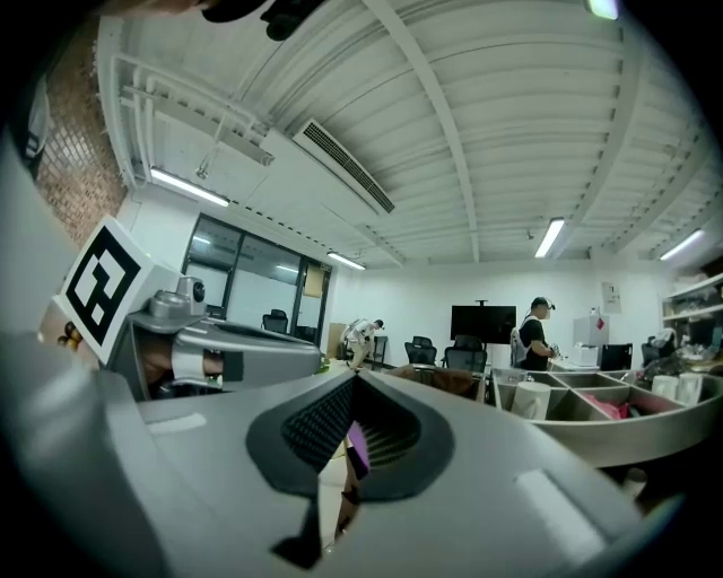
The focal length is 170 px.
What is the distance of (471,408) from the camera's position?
0.200 feet

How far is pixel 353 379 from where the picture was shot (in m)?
0.100

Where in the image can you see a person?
(534, 327)

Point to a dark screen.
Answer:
(485, 321)
